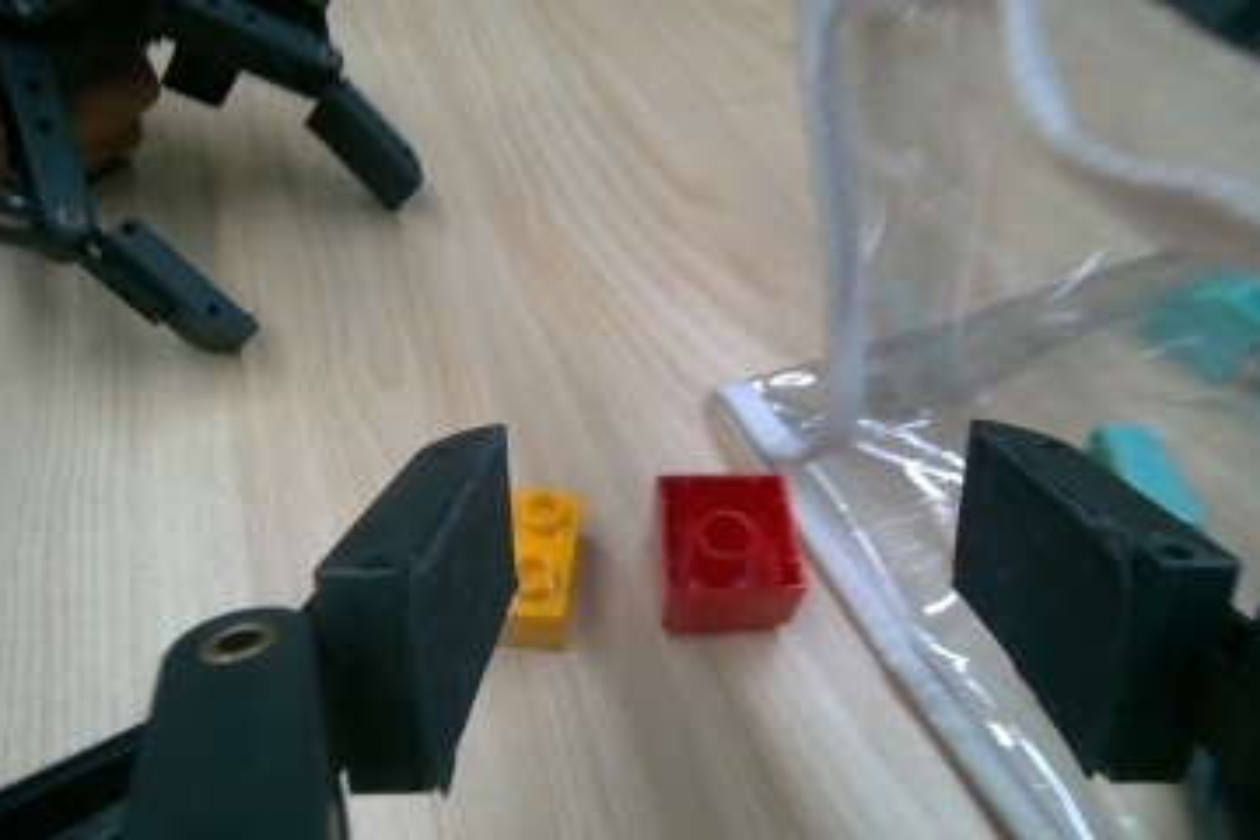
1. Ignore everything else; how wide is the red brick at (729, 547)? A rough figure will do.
approximately 3 cm
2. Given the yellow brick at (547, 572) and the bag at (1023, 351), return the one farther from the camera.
the bag
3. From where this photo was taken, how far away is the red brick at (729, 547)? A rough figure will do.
approximately 18 cm
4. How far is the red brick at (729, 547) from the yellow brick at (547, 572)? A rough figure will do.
approximately 4 cm
